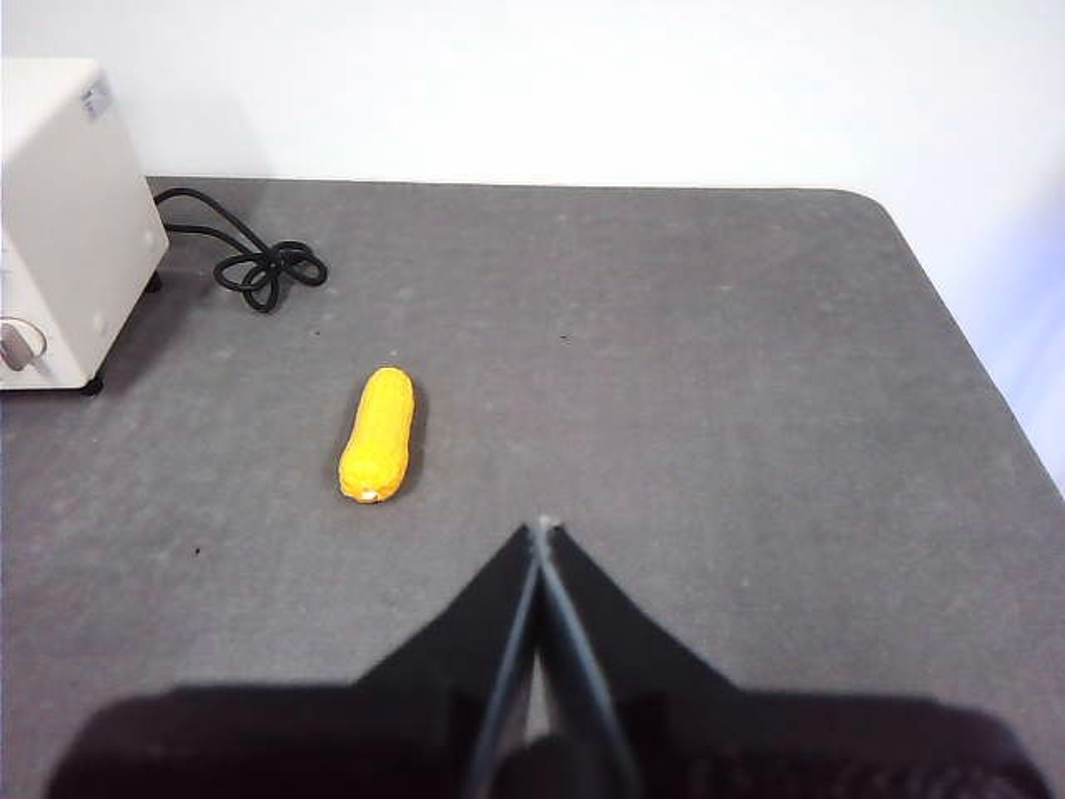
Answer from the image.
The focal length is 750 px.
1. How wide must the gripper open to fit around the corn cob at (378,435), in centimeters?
It measures about 4.4 centimeters.
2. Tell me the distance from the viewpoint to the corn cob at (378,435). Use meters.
It's 0.535 meters away.
